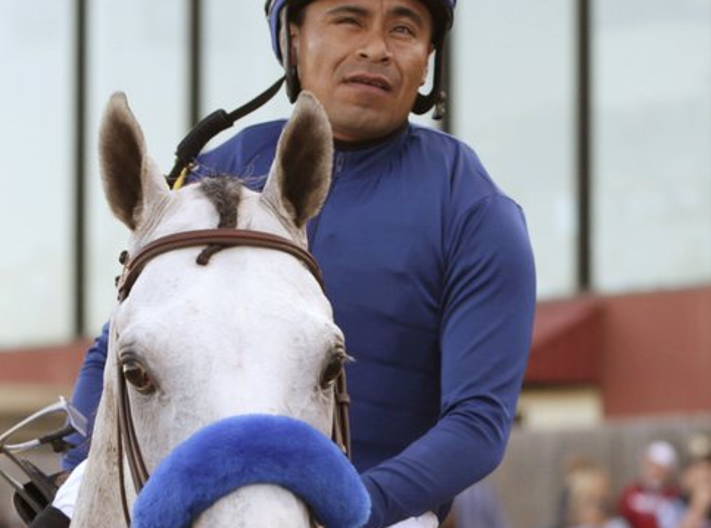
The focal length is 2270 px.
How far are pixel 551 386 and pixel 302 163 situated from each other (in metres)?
20.0

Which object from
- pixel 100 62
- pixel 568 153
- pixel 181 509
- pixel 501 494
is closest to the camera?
pixel 181 509

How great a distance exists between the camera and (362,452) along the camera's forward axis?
4.56 meters

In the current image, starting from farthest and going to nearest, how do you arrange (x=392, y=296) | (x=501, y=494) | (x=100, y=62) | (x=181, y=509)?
1. (x=100, y=62)
2. (x=501, y=494)
3. (x=392, y=296)
4. (x=181, y=509)

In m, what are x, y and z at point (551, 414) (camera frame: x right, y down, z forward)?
(2.09, 1.60, 24.18)

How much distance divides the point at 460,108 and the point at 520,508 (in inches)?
327

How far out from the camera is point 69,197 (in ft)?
98.5

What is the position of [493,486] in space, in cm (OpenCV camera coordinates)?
(110, 177, 1800)

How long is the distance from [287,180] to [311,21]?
79 centimetres

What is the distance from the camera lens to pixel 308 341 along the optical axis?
12.0 feet

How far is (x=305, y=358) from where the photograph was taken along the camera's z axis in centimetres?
364

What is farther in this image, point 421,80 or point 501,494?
point 501,494

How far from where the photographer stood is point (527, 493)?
18.0 metres

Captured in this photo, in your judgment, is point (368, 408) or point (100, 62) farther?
point (100, 62)

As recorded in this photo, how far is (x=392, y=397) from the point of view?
453 cm

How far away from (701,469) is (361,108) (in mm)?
9319

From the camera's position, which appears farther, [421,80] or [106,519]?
[421,80]

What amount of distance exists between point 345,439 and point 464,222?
802mm

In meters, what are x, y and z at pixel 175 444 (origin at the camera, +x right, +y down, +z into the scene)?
(-0.28, 0.29, 3.59)

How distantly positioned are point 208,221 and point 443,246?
2.51 ft

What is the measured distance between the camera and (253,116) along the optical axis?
2078cm

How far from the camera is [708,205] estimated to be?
22.6m

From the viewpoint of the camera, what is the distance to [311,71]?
15.5 ft
